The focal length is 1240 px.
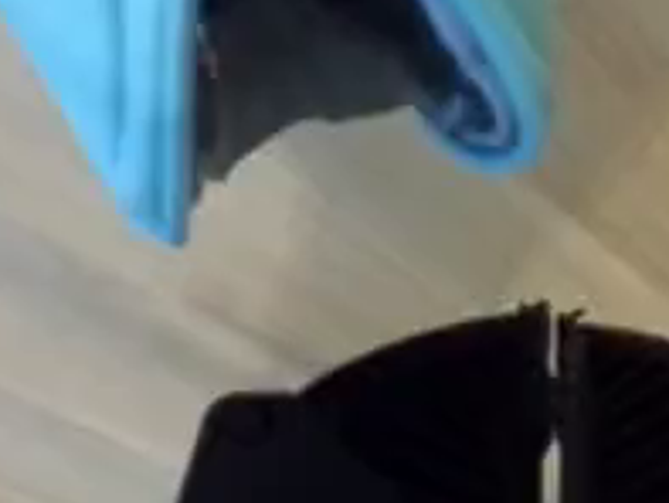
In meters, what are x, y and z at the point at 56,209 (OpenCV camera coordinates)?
(-0.064, -0.010, 0.305)

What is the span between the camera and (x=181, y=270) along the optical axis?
32.3 centimetres

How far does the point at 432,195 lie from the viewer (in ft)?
1.01

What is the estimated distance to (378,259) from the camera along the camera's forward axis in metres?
0.32

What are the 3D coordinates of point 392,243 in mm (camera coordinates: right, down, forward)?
(15, -2, 320)

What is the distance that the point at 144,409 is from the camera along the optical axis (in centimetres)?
36.4

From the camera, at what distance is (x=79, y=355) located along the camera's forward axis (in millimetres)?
345

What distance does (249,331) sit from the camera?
0.34 meters

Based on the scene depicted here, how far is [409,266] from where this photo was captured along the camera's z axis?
327 millimetres

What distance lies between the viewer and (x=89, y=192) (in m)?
0.30

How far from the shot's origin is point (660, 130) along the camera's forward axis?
298 millimetres
